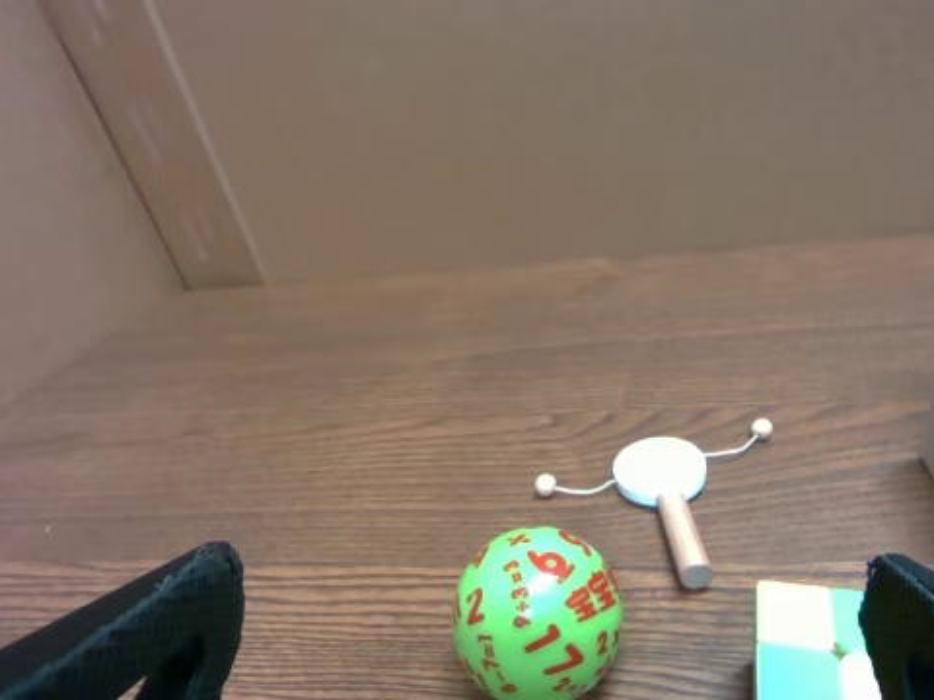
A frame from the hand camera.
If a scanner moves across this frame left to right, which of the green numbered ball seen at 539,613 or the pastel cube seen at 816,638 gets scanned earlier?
the green numbered ball
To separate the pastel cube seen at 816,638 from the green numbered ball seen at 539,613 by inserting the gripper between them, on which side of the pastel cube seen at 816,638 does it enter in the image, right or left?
left
